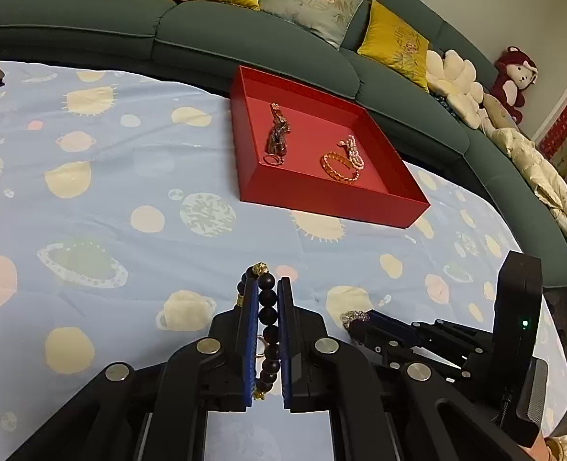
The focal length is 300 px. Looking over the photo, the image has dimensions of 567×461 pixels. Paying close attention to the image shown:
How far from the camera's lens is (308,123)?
45.8cm

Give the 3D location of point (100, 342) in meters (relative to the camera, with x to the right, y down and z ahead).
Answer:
(-0.115, 0.073, 0.153)

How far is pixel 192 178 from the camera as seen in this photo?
0.277m

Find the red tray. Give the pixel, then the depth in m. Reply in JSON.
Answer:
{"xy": [384, 210], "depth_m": 0.338}

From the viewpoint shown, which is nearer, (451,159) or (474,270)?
(474,270)

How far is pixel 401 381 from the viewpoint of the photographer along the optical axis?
0.065 m

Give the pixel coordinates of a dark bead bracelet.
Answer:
(269, 325)

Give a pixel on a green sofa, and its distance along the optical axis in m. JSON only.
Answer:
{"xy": [126, 18], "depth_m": 0.616}

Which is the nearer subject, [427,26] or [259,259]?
[259,259]

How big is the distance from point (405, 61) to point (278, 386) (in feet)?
4.825

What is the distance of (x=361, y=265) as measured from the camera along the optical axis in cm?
30.0

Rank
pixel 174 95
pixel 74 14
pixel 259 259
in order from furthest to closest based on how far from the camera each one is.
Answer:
pixel 74 14
pixel 174 95
pixel 259 259

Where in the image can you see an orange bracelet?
[339, 168]

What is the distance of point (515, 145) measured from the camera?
1218 mm

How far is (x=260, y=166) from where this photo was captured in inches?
9.96

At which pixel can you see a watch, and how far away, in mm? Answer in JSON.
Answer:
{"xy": [277, 133], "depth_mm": 382}

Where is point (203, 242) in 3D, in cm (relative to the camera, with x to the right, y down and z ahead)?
(-6.5, 1.0, 23.8)

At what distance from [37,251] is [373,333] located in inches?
10.50

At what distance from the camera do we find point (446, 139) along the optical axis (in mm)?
1130

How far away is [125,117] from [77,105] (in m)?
0.067

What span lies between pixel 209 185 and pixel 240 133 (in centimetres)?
7.8

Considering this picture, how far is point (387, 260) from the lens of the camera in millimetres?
324
